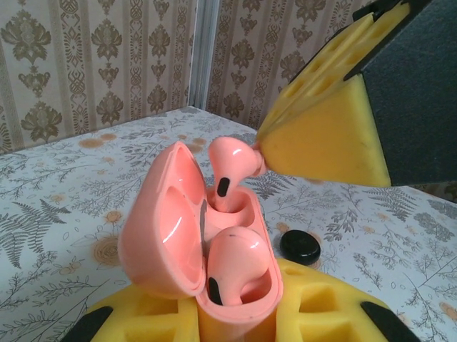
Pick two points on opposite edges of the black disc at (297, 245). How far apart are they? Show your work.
Real span ≈ 4.8 cm
Edges: (280, 240), (319, 253)
Span in the image = √((319 − 280)² + (253 − 240)²) = 41 px
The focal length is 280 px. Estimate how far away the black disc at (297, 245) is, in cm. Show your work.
Depth = focal length × real span ÷ span in the image = 280 × 4.8 ÷ 41 = 32.8 cm
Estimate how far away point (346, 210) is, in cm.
44.6
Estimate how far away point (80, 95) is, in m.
0.528
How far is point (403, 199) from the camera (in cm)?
51.1
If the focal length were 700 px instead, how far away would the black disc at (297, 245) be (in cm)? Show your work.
Depth = focal length × real span ÷ span in the image = 700 × 4.8 ÷ 41 = 82.0 cm
